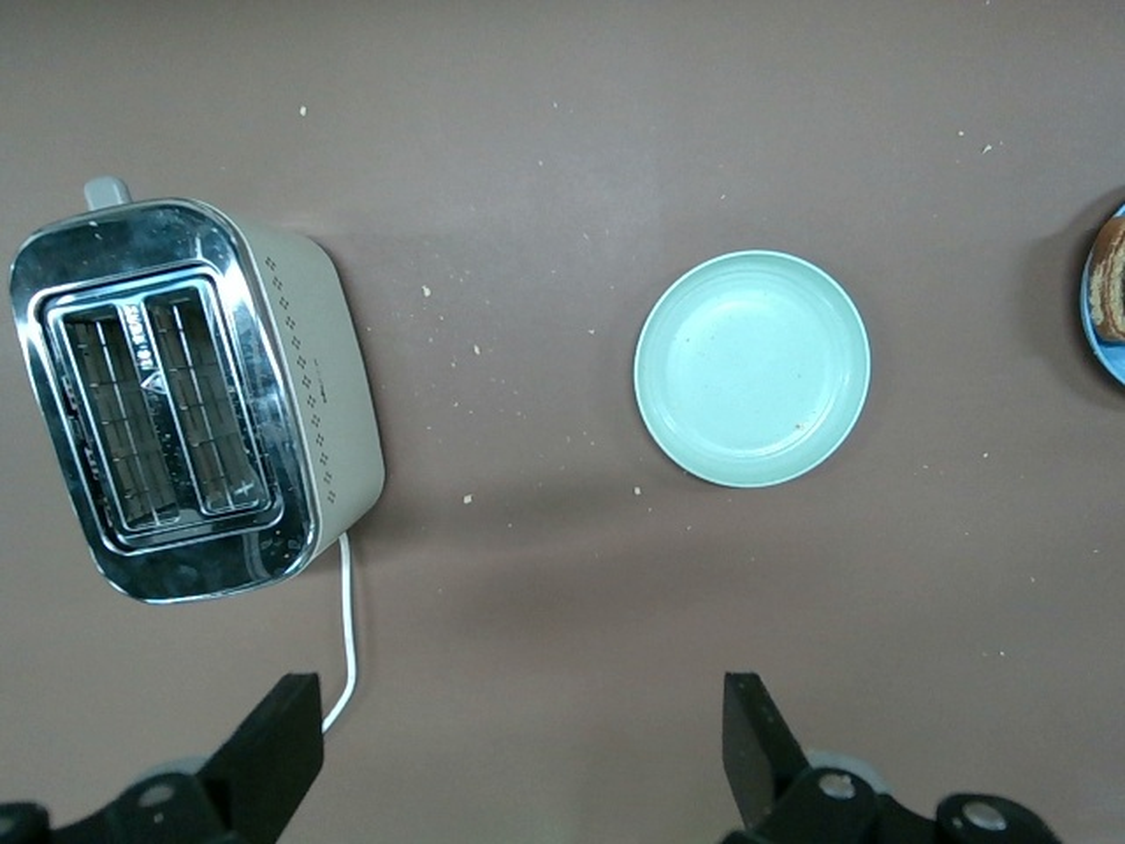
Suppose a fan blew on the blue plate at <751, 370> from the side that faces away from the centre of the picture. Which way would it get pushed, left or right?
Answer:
left
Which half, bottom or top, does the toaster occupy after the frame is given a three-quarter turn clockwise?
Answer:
bottom
